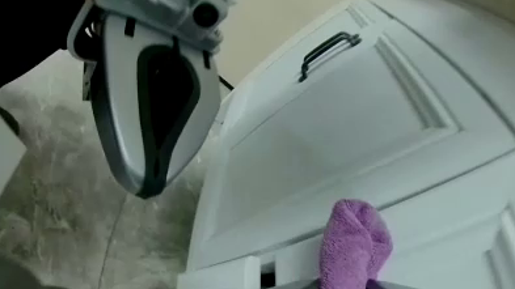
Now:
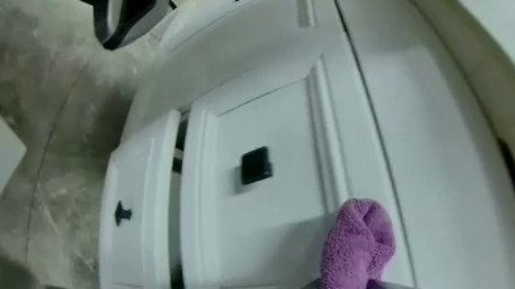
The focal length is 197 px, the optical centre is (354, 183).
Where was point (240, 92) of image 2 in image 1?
hidden
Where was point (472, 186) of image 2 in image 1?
out of view
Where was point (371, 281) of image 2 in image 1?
on the gripper
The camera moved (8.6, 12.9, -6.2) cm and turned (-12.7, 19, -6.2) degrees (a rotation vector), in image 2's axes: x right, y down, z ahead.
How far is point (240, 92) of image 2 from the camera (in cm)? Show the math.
Match in image 1: hidden, so can't triangulate
Depth by eye ≈ 19.8 cm
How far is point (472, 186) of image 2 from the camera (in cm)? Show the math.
Match in image 1: out of view, so can't triangulate
Depth by eye ≈ 13.3 cm
